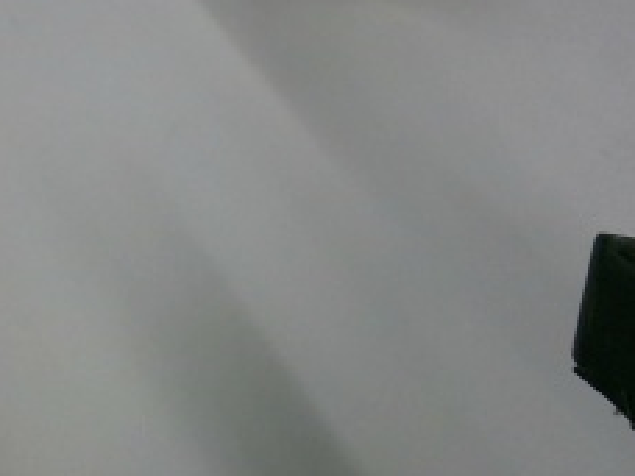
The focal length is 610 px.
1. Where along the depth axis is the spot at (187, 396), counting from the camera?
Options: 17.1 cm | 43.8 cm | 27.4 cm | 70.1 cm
17.1 cm
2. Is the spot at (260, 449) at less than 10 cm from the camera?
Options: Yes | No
No
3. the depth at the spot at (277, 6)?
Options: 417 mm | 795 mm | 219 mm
219 mm
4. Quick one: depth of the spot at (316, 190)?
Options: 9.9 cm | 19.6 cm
19.6 cm
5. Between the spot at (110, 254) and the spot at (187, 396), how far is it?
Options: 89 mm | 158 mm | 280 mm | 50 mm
50 mm
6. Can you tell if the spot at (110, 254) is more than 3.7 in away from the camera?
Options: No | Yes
Yes
